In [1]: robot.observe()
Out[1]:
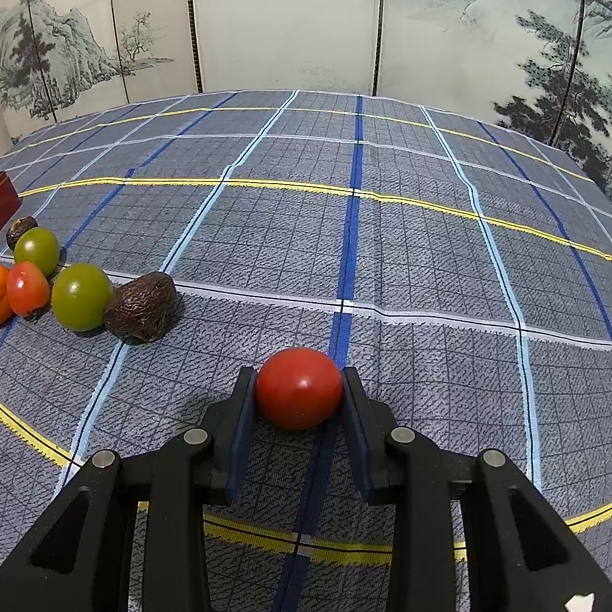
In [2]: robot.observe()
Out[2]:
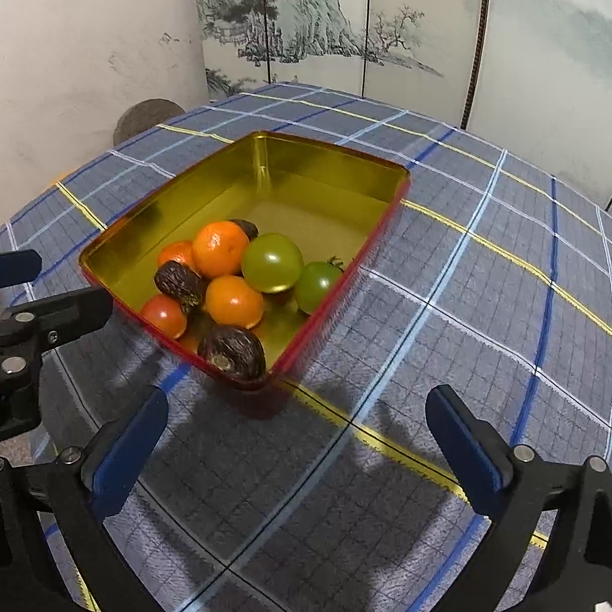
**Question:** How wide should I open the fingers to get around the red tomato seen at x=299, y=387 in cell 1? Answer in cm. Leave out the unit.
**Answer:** 3.0

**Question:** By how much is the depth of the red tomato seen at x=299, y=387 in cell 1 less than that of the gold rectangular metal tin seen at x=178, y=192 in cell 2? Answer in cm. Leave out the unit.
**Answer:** 15.7

